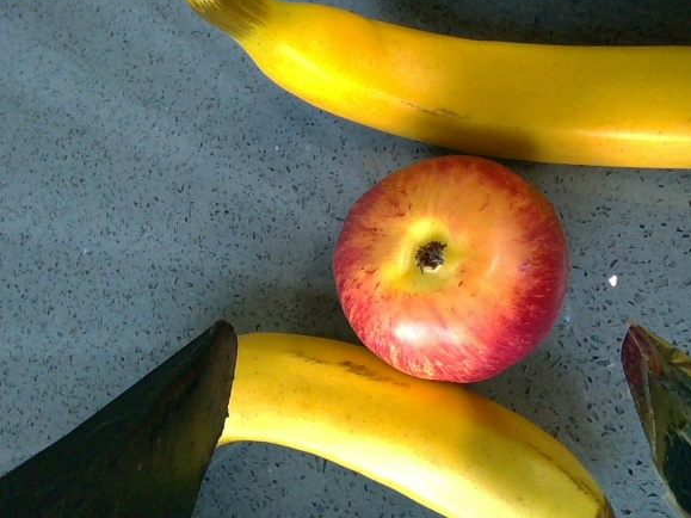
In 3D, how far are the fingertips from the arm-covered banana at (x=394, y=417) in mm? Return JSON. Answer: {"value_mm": 56}
